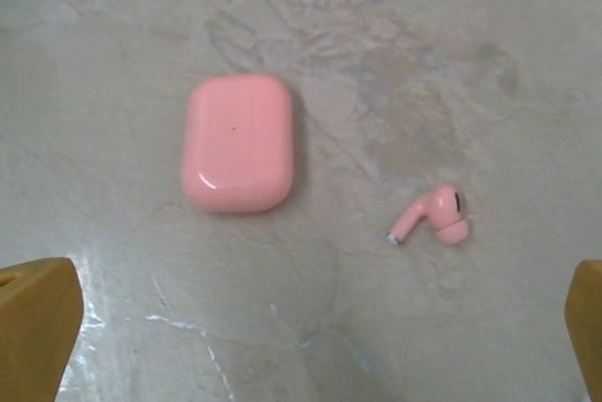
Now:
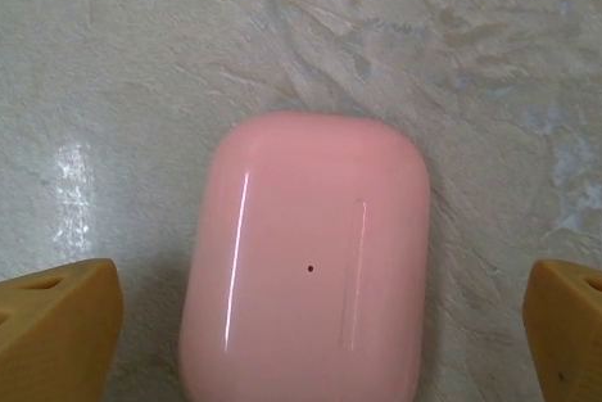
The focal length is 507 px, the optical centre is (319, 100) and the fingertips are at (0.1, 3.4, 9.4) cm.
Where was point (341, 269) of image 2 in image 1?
[248, 127]
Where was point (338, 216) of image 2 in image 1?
[245, 108]
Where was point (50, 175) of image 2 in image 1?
[110, 131]
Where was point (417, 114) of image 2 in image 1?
[290, 77]
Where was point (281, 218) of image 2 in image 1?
[219, 112]
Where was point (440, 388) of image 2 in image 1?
[312, 193]
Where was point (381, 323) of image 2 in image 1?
[269, 149]
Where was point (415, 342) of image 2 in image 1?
[287, 158]
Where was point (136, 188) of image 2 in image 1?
[153, 130]
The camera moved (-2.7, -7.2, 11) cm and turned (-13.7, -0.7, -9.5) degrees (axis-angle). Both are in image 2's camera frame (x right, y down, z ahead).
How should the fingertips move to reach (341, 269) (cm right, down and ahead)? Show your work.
Same point in image 1: (248, 127)
Lens distortion: small
With the camera's turn undone = (248, 127) rotated by (13.7, 0.7, 9.5) degrees = (260, -7)
Disparity in y = -7 - 269 = -276 px
Pixels from centre = -7 - 100 = -107 px
Depth = (focal length · move down - pixels from centre · move ahead) / disparity = (507 · (-7.2) - (-107) · 11) / (-276) = (-3650.4 - (-1177)) / (-276) = -2473.4 / (-276) = 9.0 cm
Right of the camera = (x - centre x) · depth / focal length = (341 - 319) · 9.0 / 507 = 0.4 cm
Down from the camera = (y - centre y) · depth / focal length = (269 - 100) · 9.0 / 507 = 3.0 cm
From the fingertips = (right, down, depth) - fingertips = (0.4, 3.0, 9.0) - (0.1, 3.4, 9.4) = (0.3, -0.4, -0.4) cm
Would the fingertips close on that exact spot? yes
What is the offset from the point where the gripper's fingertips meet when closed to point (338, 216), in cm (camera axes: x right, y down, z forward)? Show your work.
Same point in image 1: (245, 108)
Lens distortion: small
With the camera's turn undone = (245, 108) rotated by (13.7, 0.7, 9.5) degrees = (259, -27)
Disparity in y = -27 - 216 = -243 px
Pixels from centre = -27 - 100 = -127 px
Depth = (focal length · move down - pixels from centre · move ahead) / disparity = (507 · (-7.2) - (-127) · 11) / (-243) = (-3650.4 - (-1397)) / (-243) = -2253.4 / (-243) = 9.3 cm
Right of the camera = (x - centre x) · depth / focal length = (338 - 319) · 9.3 / 507 = 0.3 cm
Down from the camera = (y - centre y) · depth / focal length = (216 - 100) · 9.3 / 507 = 2.1 cm
From the fingertips = (right, down, depth) - fingertips = (0.3, 2.1, 9.3) - (0.1, 3.4, 9.4) = (0.2, -1.3, -0.1) cm
Would the fingertips close on that exact spot? maybe
